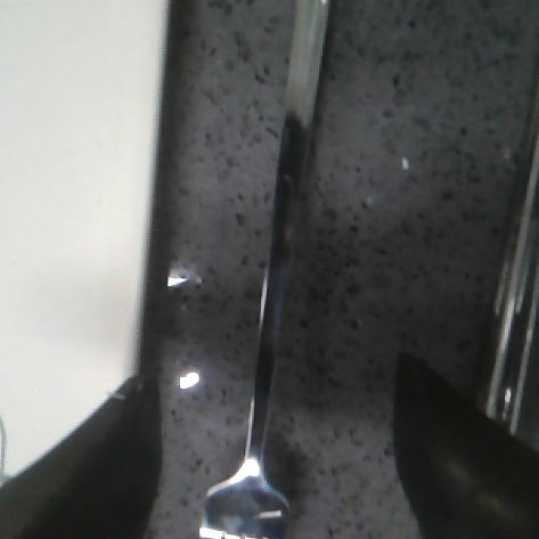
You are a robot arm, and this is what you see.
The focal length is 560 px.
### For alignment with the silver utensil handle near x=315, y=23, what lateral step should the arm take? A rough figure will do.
About 8mm to the right, I think.

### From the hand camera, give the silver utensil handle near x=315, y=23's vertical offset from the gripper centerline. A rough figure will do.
The silver utensil handle near x=315, y=23 is 77mm up.

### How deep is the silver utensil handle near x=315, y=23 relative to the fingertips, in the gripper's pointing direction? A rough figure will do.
That'd be 60mm.

